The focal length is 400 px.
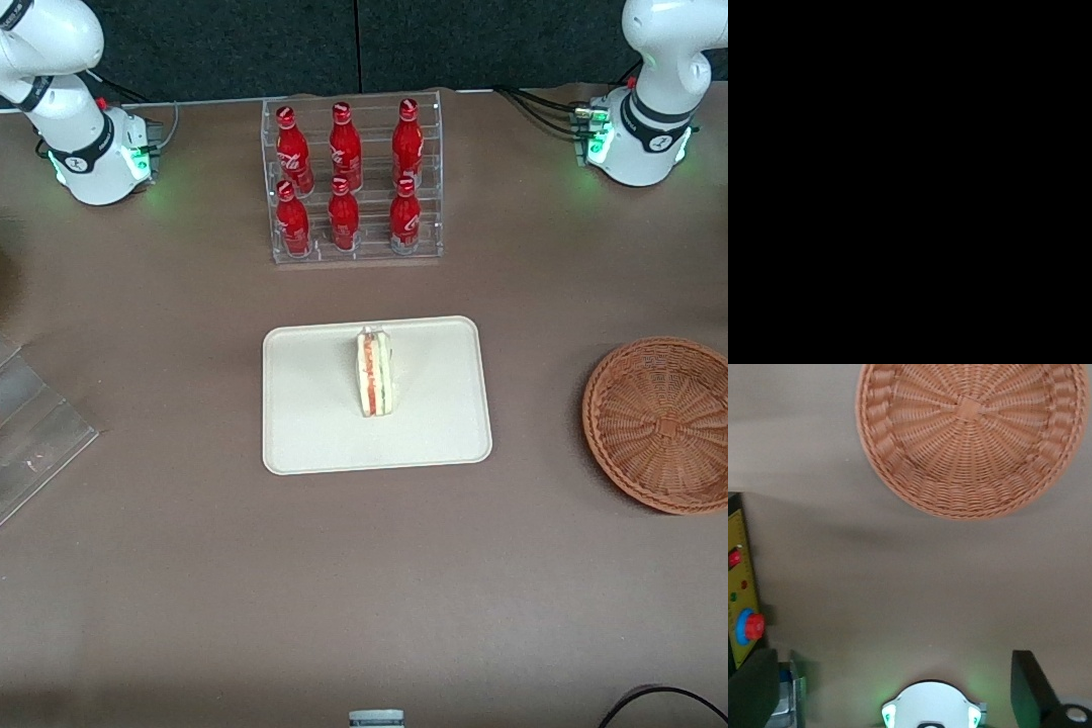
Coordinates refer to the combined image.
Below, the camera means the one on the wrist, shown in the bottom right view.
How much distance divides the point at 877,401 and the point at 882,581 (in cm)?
29.5

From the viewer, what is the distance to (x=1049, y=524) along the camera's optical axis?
60.8 centimetres

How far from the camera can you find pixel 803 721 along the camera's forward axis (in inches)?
29.22

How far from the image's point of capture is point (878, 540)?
2.100 feet

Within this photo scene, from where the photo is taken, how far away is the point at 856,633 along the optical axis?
2.364ft

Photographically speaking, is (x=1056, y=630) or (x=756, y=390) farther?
(x=1056, y=630)

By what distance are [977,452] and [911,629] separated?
332 mm

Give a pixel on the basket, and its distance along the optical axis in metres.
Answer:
(971, 397), 0.526 metres

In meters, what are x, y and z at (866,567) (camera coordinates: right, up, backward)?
(-0.072, -0.035, -0.663)

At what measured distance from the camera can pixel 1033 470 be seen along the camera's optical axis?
54.2 centimetres

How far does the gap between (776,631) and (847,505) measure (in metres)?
0.28

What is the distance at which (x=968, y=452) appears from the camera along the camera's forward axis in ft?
1.83

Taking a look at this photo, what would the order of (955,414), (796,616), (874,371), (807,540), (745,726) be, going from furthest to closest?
1. (796,616)
2. (807,540)
3. (955,414)
4. (874,371)
5. (745,726)

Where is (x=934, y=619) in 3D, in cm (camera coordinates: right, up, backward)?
(4.3, -12.8, -69.7)

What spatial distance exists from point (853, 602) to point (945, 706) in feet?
0.80

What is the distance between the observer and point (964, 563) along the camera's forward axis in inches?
25.47

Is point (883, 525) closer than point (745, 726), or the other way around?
point (745, 726)

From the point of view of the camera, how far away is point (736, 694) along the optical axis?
0.12m
